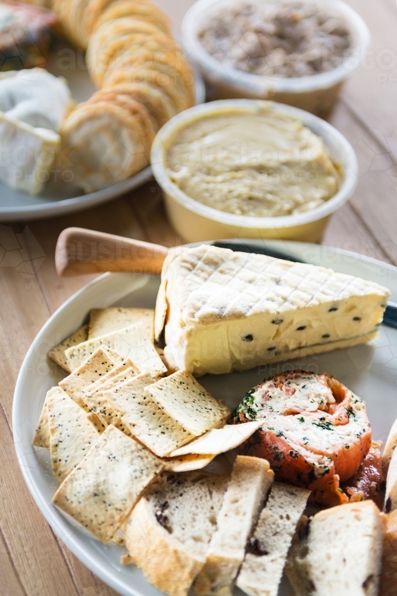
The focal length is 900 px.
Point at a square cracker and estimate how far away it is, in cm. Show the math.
Position in the image: (107, 483)
Opposite edges: (77, 521), (138, 443)
Size in pixels = sqrt((138 - 77)**2 + (521 - 443)**2) = 99 px
Real size ~ 4.4 cm
Depth = focal length * real size / size in pixels = 900 * 4.4 / 99 = 40.0 cm
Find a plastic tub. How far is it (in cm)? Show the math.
Position in the image: (246, 226)
Opposite edges: (156, 180), (355, 182)
Size in pixels = sqrt((355 - 156)**2 + (182 - 180)**2) = 199 px
Real size ~ 11.7 cm
Depth = focal length * real size / size in pixels = 900 * 11.7 / 199 = 52.9 cm
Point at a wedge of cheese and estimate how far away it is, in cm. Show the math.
Position in the image: (258, 310)
Opposite edges: (156, 309), (383, 310)
Size in pixels = sqrt((383 - 156)**2 + (310 - 309)**2) = 227 px
Real size ~ 11.8 cm
Depth = focal length * real size / size in pixels = 900 * 11.8 / 227 = 46.8 cm
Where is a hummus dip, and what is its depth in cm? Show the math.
Position in the image: (253, 164)
Opposite edges: (169, 155), (339, 174)
Size in pixels = sqrt((339 - 169)**2 + (174 - 155)**2) = 171 px
Real size ~ 10.3 cm
Depth = focal length * real size / size in pixels = 900 * 10.3 / 171 = 54.2 cm
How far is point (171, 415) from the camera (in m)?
0.418
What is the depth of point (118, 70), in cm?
57.5
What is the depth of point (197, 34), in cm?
63.5
